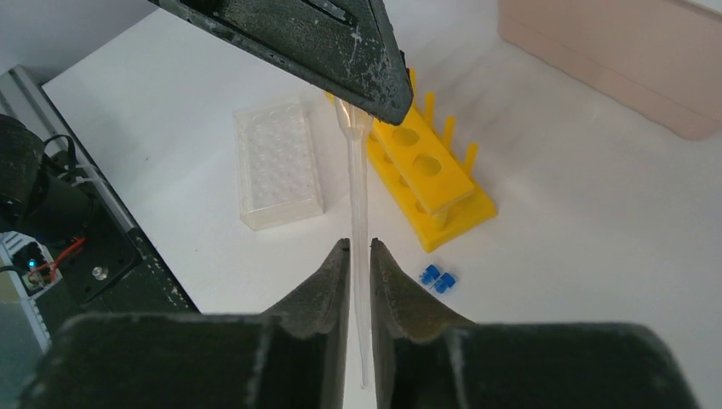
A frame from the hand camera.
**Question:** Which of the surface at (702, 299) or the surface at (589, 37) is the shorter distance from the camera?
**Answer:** The surface at (702, 299)

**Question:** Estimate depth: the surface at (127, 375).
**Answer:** 31 mm

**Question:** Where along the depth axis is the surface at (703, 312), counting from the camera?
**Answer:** 296 mm

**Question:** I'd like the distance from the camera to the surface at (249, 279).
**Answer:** 357 mm

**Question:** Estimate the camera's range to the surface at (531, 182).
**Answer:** 361 mm

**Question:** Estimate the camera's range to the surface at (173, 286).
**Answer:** 363 mm

